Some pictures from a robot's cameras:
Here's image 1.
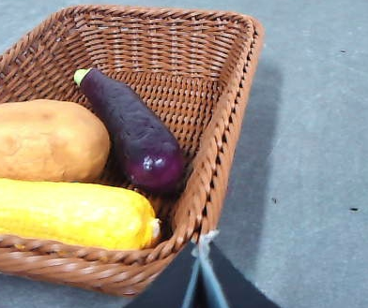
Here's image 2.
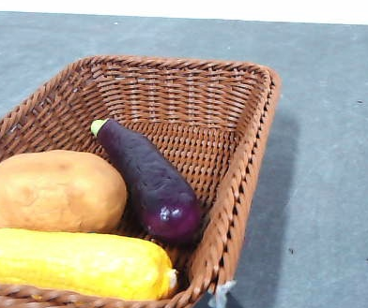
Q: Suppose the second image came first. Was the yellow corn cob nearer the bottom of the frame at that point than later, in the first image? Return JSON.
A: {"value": "yes"}
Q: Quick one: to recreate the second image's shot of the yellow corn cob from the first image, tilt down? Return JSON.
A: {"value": "no"}
